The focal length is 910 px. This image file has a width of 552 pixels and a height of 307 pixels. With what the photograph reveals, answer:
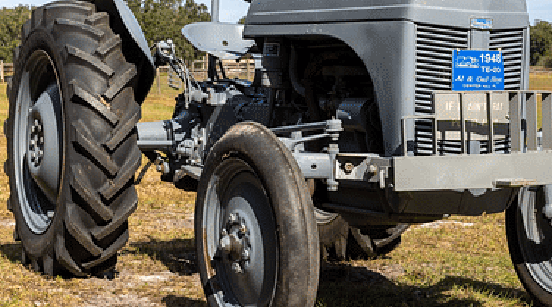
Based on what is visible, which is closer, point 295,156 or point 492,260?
point 295,156

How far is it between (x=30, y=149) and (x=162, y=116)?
1568 cm

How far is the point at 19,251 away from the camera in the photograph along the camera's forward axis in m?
6.71

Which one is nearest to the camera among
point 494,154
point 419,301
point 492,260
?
point 494,154

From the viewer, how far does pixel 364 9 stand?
14.9 ft

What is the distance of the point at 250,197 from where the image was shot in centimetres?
455

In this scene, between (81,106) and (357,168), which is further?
(81,106)

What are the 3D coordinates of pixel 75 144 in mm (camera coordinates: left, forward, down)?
(1183, 5476, -54)

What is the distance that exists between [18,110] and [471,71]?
3576 millimetres

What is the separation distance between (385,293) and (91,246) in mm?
1807

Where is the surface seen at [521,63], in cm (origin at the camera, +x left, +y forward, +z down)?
(-129, 472, -47)

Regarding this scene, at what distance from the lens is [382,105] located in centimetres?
450

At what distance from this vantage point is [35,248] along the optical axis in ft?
19.6

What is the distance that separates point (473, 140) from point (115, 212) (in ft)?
7.44

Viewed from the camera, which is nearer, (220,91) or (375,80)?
(375,80)

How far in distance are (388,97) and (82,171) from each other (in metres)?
1.99

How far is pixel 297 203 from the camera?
411 cm

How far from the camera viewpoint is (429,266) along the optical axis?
644 cm

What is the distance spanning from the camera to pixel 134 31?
597 cm

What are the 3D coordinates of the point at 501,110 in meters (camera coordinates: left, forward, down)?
(-1.09, 4.36, -0.21)

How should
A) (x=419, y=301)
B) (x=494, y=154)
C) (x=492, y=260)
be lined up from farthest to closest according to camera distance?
(x=492, y=260) → (x=419, y=301) → (x=494, y=154)

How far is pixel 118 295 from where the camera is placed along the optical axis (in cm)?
548

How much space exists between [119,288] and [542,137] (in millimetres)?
2714
